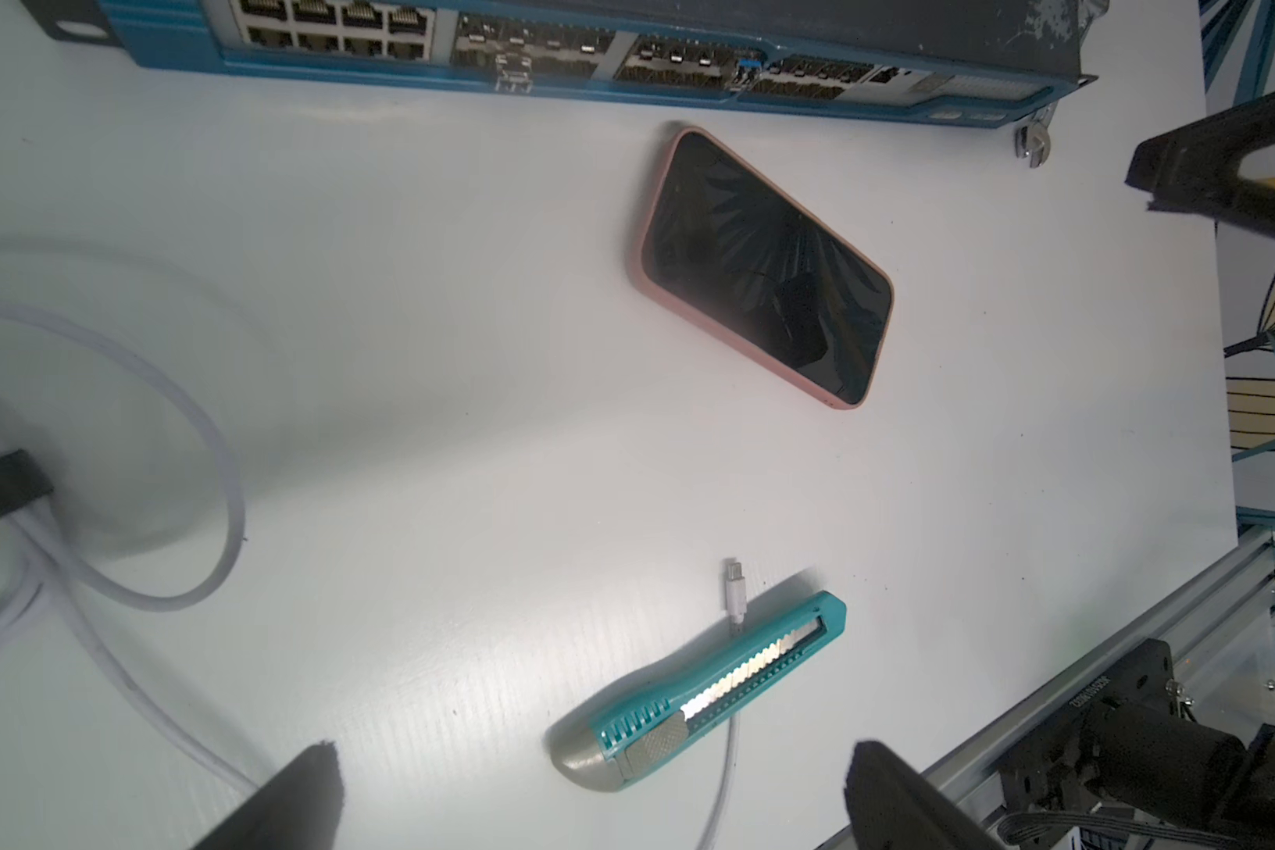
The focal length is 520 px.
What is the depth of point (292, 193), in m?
0.18
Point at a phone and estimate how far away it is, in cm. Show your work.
Pixel: (736, 258)
Endpoints: (724, 341), (804, 210)
Size in the image = √((804 - 724)² + (341 - 210)²) = 153 px
Real size ≈ 7.8 cm
Distance = focal length × real size / size in the image = 520 × 7.8 / 153 = 26.5 cm
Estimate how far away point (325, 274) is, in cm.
19.0
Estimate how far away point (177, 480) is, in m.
0.17
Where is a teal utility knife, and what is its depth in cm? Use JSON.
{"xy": [611, 750], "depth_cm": 22.5}
